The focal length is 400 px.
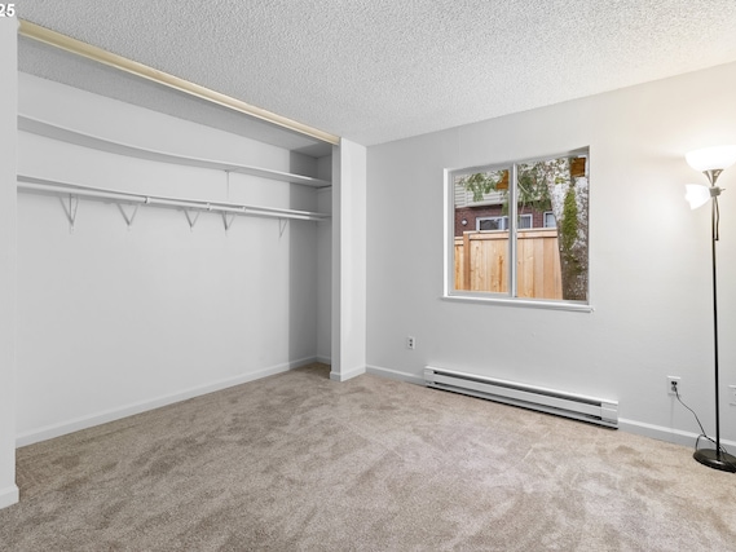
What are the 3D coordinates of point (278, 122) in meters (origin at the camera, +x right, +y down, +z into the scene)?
(-0.74, -1.29, 3.33)

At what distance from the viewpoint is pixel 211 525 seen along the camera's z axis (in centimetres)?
175

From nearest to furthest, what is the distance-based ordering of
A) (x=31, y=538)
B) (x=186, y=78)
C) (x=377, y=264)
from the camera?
(x=31, y=538) → (x=186, y=78) → (x=377, y=264)

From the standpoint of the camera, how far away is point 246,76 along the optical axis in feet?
8.59

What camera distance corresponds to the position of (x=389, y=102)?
9.91 ft

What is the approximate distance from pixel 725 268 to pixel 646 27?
1487 mm

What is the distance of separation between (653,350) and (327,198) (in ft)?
10.7

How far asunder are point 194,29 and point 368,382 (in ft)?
9.98

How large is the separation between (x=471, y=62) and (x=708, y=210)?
1739mm

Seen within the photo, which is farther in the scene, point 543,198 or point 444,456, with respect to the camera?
point 543,198

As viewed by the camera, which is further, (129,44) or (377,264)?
(377,264)

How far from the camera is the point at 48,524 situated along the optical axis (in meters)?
1.75

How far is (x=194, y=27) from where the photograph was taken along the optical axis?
81.9 inches

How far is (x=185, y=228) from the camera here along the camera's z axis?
132 inches

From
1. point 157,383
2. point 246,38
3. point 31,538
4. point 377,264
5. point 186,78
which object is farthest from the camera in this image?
point 377,264

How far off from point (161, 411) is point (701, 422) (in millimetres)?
3738

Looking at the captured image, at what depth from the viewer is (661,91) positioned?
8.52 ft

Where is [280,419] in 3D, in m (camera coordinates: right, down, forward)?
(-0.64, 1.05, 2.92)

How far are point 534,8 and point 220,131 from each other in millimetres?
2734

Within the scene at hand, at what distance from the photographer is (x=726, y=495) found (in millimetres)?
1978

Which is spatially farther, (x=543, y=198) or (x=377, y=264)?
(x=377, y=264)

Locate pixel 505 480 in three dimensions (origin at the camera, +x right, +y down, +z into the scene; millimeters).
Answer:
(731, 1090, 2117)

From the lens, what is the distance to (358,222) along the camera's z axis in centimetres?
410
